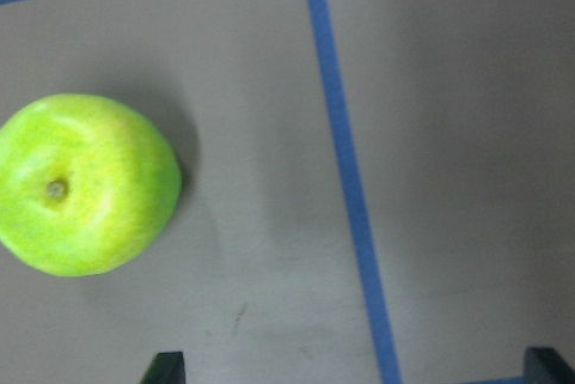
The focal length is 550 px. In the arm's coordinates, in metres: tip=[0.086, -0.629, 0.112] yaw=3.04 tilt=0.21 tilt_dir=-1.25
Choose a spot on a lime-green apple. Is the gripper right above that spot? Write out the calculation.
Lime-green apple: at (80, 181)
Going straight down, the gripper lands at: (356, 296)
Error right in the picture ≈ -0.111 m
Error up in the picture ≈ 0.058 m
Picture right, in the arm's axes = (cos(yaw), sin(yaw)) = (cos(3.04), sin(3.04)) = (-0.995, 0.101)
Picture up, in the arm's axes = (-sin(yaw), cos(yaw)) = (-0.101, -0.995)
Move = error right * picture right + error up * picture up = -0.111 * (-0.995, 0.101) + 0.058 * (-0.101, -0.995) = (0.105, -0.069) m
Target = tip + move = (0.086, -0.629) + (0.105, -0.069) = (0.191, -0.698) m
Length of the move = sqrt(0.105^2 + (-0.069)^2) = 0.126 m
Lined up (within 0.02 m)? 0.126 >= 0.02, so no
